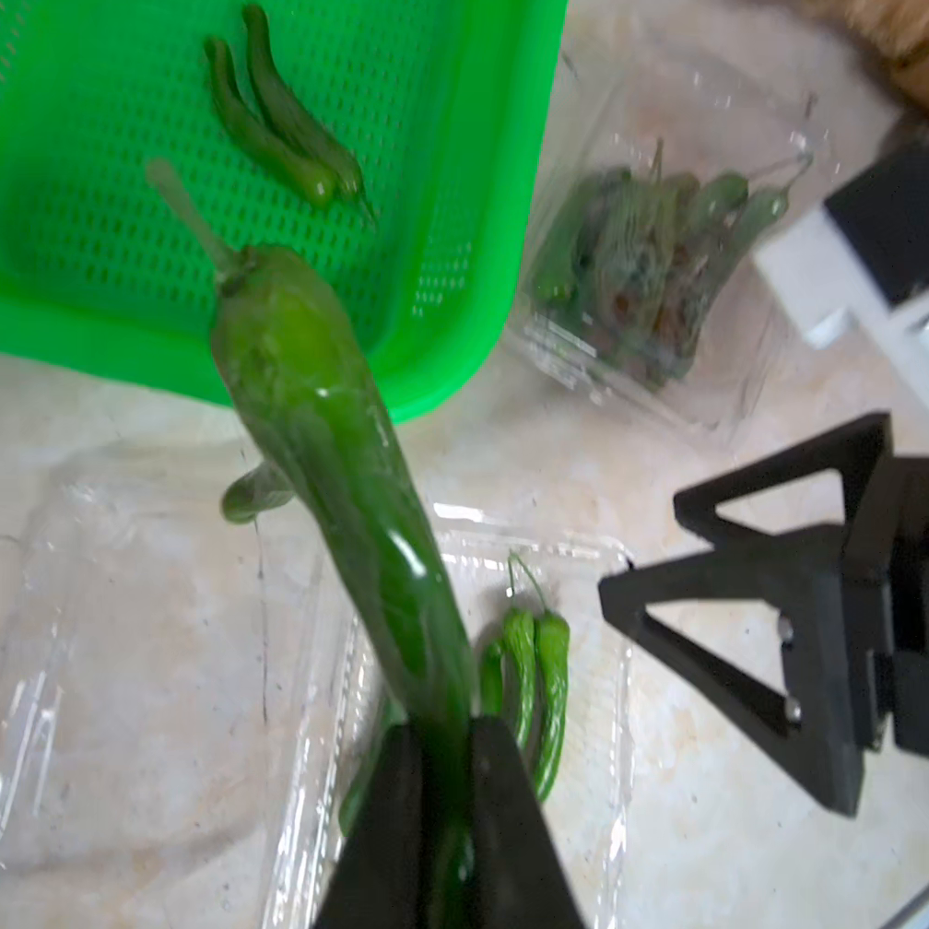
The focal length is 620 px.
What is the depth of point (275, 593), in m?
0.293
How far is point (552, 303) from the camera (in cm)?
31.9
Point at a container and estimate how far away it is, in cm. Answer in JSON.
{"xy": [656, 326], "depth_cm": 33.2}
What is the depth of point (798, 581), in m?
0.147
